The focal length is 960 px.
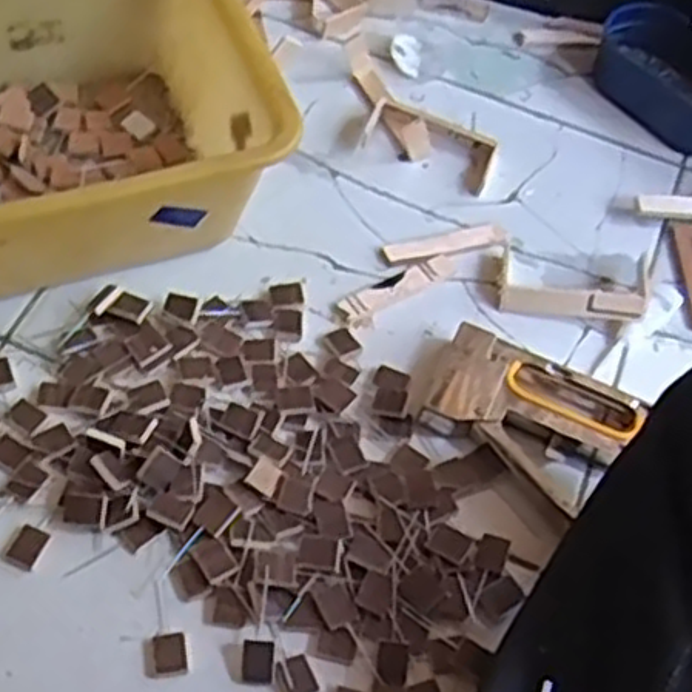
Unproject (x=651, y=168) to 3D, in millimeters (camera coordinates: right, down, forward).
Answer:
(253, -146, 825)

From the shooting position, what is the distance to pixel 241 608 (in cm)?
55.5

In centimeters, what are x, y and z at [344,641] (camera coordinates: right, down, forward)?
(-0.1, 17.3, 55.3)

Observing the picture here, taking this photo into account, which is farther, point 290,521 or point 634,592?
point 290,521

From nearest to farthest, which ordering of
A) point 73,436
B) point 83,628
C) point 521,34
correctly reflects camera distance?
point 83,628 → point 73,436 → point 521,34

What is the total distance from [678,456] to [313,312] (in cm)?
28.9

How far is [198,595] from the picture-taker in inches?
22.00

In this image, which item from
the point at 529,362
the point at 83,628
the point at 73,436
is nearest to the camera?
the point at 83,628

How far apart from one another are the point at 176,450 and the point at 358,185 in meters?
0.286

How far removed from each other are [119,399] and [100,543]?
0.325ft

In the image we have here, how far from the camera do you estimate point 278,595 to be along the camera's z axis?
562mm

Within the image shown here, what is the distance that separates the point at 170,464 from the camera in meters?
0.583

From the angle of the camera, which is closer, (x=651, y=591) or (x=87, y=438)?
(x=651, y=591)

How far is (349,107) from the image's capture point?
0.809m

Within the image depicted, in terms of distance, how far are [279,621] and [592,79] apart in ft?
1.853

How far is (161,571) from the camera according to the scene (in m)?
0.566

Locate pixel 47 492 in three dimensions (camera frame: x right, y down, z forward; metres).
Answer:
(-0.184, 0.090, 0.580)

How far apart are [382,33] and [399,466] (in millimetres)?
429

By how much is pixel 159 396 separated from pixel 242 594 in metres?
0.143

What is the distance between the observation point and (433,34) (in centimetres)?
86.8

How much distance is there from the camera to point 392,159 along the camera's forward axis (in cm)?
78.4

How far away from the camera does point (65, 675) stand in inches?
20.68
